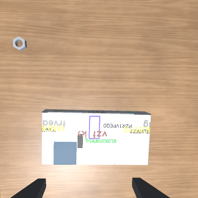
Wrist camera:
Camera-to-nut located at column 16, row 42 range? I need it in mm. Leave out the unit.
174
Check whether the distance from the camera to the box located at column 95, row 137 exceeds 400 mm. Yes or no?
No.
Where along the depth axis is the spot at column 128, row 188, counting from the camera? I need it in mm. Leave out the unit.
209
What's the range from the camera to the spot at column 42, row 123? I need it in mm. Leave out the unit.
170
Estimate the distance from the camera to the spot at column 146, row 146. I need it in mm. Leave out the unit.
186
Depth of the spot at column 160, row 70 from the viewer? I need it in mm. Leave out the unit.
201
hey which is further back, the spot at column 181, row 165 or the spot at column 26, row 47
spot at column 181, row 165
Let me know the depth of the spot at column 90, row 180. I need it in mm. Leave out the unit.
202
